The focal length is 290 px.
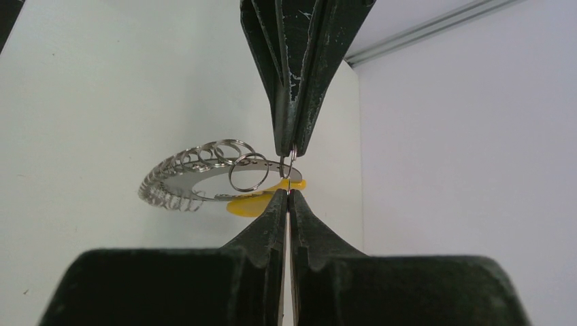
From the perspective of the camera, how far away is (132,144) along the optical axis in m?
0.32

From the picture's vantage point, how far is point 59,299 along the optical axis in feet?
0.10

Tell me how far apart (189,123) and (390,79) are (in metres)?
0.62

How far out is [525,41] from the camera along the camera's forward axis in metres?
0.62

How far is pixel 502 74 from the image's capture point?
24.97 inches

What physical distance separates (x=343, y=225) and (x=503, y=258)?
305 millimetres

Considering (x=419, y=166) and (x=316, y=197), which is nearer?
(x=316, y=197)

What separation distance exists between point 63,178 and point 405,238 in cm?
63.5

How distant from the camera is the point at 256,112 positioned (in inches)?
19.33

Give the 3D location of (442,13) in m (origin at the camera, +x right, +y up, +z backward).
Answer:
(0.385, 0.380, -0.737)

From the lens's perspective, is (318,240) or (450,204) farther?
(450,204)

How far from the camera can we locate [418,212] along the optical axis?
663 mm

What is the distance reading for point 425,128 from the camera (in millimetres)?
708

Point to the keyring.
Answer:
(197, 178)

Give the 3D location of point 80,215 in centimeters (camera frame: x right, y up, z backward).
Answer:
(-19.8, -5.0, -27.3)

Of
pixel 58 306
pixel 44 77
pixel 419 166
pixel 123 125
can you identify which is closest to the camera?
pixel 58 306

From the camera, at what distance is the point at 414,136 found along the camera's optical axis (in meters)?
0.72

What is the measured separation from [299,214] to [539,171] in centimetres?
63.9
